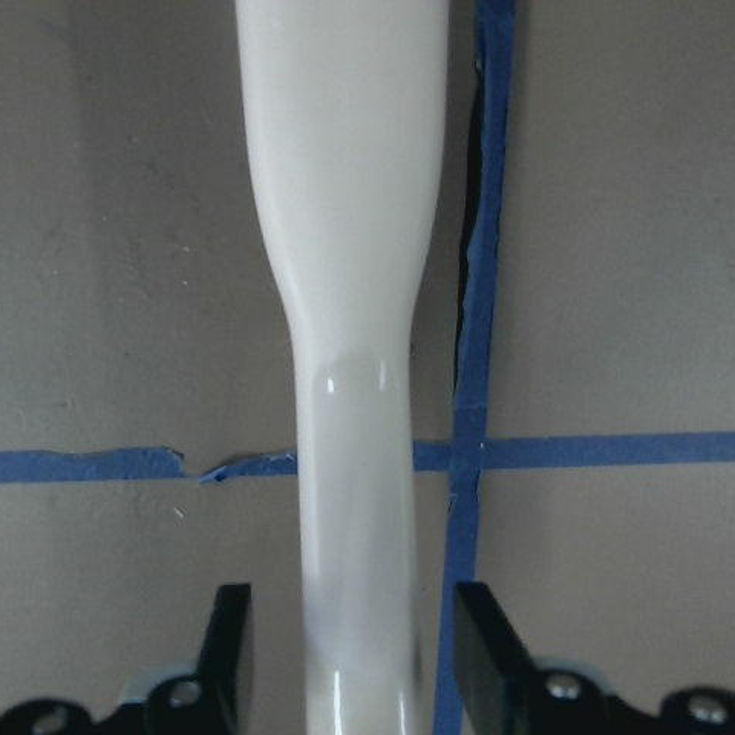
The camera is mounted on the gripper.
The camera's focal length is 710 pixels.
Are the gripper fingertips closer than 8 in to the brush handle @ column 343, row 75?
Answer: yes
